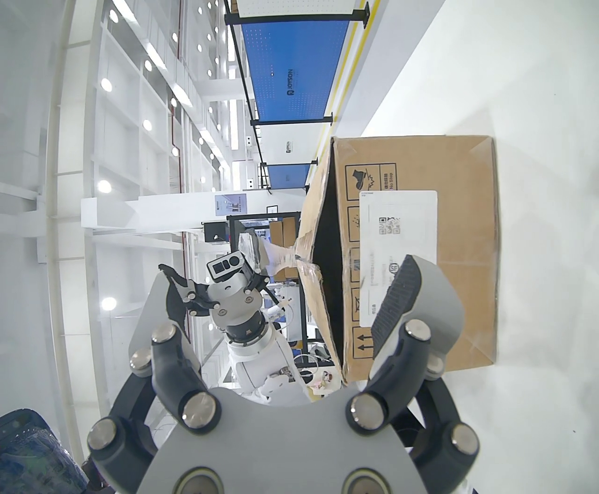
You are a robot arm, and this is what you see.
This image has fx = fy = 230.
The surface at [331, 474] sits 54 mm from the camera.
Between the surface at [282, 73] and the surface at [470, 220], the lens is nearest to the surface at [470, 220].
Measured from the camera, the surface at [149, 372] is 72 mm away.
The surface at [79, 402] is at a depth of 3187 mm.
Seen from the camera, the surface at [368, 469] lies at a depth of 55 mm.
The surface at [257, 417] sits 63 mm from the camera.
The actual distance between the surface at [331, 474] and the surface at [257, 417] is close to 23 mm.
